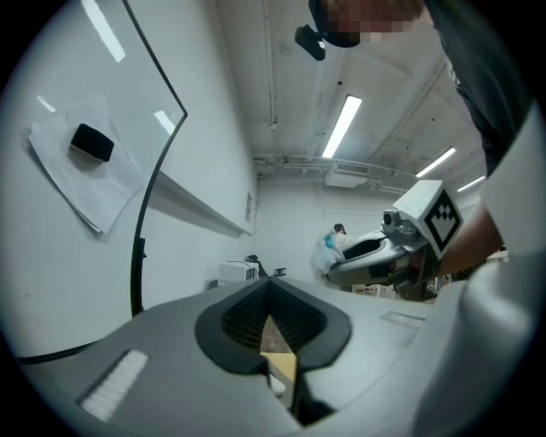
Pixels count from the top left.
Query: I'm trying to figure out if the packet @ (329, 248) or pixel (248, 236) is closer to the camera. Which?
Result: packet @ (329, 248)
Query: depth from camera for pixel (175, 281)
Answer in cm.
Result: 78.4
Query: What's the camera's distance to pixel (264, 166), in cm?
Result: 308.3
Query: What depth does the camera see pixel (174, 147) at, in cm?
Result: 57.3
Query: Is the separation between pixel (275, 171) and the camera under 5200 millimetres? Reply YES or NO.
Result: YES
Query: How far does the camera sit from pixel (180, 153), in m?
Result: 0.633
